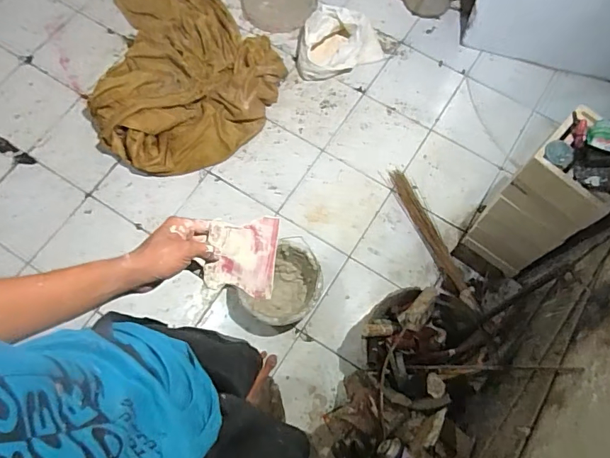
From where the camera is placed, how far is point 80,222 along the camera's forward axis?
1617 millimetres

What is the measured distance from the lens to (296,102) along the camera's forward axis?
1744 mm

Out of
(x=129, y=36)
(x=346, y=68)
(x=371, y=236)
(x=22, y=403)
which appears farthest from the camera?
(x=129, y=36)

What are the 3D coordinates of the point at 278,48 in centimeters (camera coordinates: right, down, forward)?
(-10.3, -74.5, 187.4)

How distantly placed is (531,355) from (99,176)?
4.990 feet

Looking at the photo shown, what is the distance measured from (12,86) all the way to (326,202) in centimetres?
131.7

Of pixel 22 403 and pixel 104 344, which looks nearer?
pixel 22 403

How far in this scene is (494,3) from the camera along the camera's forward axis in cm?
165.9

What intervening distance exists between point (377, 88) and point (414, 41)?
28.3 cm

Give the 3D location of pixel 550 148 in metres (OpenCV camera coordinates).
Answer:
(0.555, -0.182, 0.970)

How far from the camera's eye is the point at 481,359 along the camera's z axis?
114.0 cm

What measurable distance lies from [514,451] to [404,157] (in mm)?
1065

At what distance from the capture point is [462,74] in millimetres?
1755

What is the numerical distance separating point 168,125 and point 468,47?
122.9 cm

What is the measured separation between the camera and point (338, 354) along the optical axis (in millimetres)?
1401

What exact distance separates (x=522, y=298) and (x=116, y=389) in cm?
99.9

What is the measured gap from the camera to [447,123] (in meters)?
1.68

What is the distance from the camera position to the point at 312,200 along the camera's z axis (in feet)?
5.24

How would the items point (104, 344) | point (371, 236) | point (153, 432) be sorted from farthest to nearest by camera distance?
point (371, 236) → point (104, 344) → point (153, 432)

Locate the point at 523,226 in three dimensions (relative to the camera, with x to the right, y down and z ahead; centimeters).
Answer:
(59.5, -0.7, 116.7)

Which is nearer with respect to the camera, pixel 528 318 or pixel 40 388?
pixel 40 388

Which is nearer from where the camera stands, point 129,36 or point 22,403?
point 22,403

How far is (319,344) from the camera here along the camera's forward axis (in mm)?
1421
